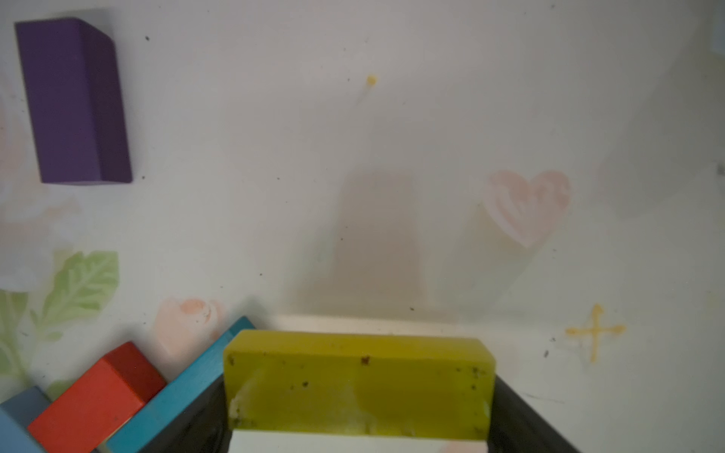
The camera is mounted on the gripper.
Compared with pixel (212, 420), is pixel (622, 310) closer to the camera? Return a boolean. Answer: False
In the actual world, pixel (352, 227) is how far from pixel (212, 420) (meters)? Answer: 0.082 meters or so.
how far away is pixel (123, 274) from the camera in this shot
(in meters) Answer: Close to 0.131 meters.
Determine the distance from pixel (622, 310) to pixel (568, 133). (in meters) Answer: They're about 0.081 meters apart.
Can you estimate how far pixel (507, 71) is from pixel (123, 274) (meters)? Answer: Just about 0.204 meters.
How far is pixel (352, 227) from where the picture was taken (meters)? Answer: It's about 0.120 meters away.
